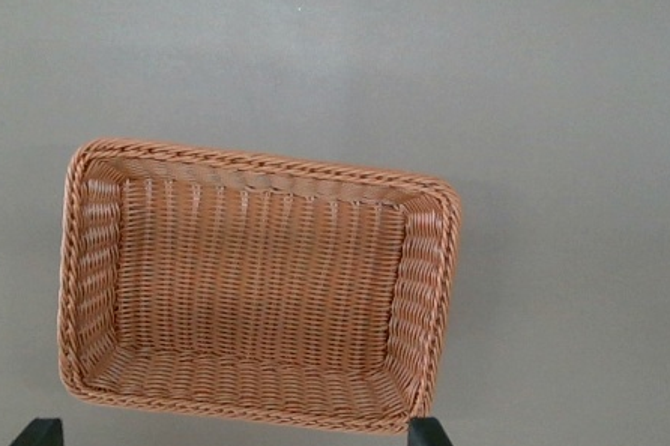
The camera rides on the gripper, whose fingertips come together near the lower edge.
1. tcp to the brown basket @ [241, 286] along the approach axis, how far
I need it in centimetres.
40.9
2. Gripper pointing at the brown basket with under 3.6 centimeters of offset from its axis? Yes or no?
no
